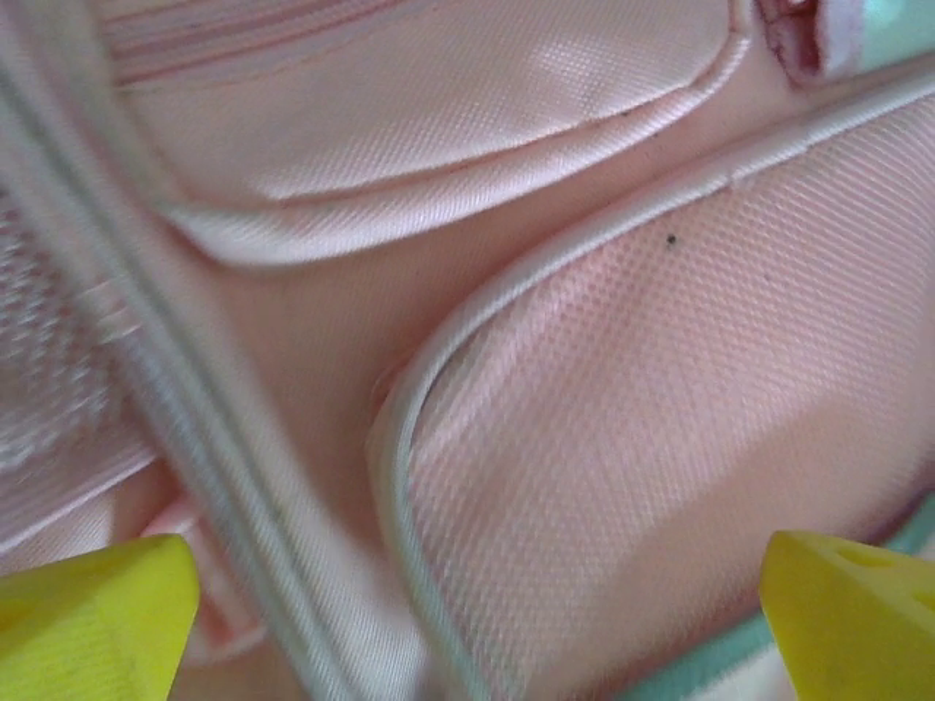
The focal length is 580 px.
If this picture were projected onto a screen, which side would the pink fabric at x=716, y=383 be on for the audience in front: left or right?
right
If someone looks at a mirrored copy of this photo, which side, left or right, should they search for the teal strip at x=709, y=663?
left
